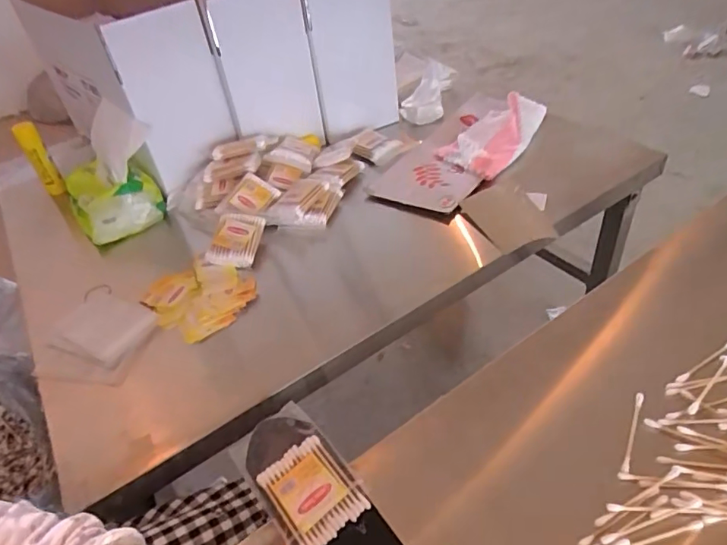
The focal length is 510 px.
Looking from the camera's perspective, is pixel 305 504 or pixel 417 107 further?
pixel 417 107

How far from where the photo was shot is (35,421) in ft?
2.638

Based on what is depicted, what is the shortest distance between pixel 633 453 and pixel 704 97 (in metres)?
2.122

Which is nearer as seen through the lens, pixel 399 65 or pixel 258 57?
pixel 258 57

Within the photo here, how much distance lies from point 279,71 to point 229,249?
0.333 metres

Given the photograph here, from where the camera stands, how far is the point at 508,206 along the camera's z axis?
63.8cm

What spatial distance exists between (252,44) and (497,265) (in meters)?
0.497

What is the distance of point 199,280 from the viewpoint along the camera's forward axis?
0.581m

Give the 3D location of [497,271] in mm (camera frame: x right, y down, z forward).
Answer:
(153, -1, 578)

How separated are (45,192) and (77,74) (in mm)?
207

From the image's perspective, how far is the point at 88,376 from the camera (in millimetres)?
504

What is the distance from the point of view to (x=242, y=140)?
2.391 ft

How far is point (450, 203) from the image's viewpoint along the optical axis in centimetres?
64.1

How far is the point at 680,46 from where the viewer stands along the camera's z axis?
7.121ft

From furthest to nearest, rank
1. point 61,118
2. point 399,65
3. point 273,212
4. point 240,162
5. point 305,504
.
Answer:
point 61,118
point 399,65
point 240,162
point 273,212
point 305,504

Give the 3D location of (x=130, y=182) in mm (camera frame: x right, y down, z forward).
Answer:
(-311, -120, 674)

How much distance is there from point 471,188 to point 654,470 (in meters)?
0.393

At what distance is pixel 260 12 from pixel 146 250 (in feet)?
1.217

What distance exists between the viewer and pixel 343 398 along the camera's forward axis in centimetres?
105.3

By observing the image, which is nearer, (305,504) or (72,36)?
(305,504)

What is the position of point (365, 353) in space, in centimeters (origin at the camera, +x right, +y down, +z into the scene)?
(0.2, 8.3, 51.7)

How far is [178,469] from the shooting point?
0.441 m

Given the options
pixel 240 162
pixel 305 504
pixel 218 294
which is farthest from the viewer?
pixel 240 162
